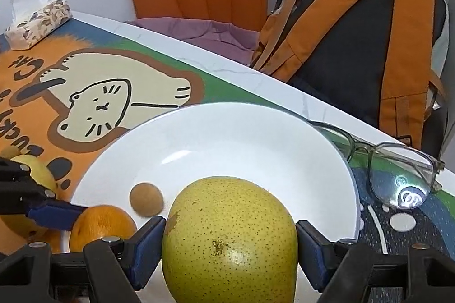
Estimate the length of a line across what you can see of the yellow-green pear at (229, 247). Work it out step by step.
Real span ≈ 5.1 cm
Opposite edges: (162, 247), (297, 247)
Apparent span = 297 - 162 = 135 px
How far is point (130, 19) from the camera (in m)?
1.087
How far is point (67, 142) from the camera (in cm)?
35.9
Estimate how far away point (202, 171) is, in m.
0.281
